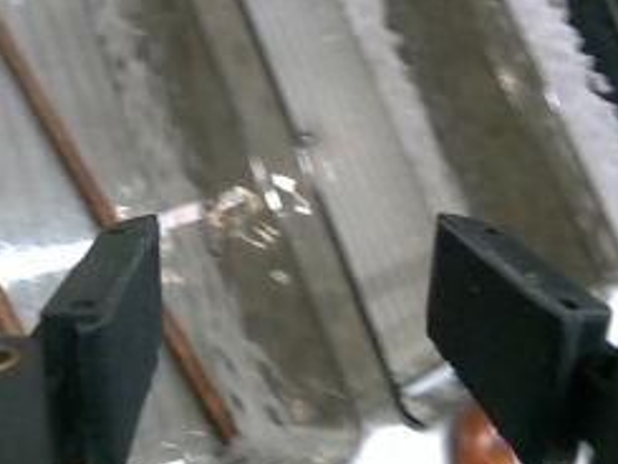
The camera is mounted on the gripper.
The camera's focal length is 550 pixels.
### Tell me the distance from the viewpoint to the spot at pixel (x=190, y=21).
7.4 inches, roughly.

### I'm trying to tell which is farther from the camera, the spot at pixel (x=39, y=61) or the spot at pixel (x=364, y=266).
The spot at pixel (x=364, y=266) lies farther out.

### Tell me how far into the scene the spot at pixel (x=81, y=218) sits, measured from the camera.
It's 8.3 inches away.

### From where the camera is, is the spot at pixel (x=198, y=258) the more distant one compared to the spot at pixel (x=293, y=200)? Yes or no?
Yes

### At what distance from the camera does the spot at pixel (x=203, y=243) appear?
Approximately 8.7 inches.

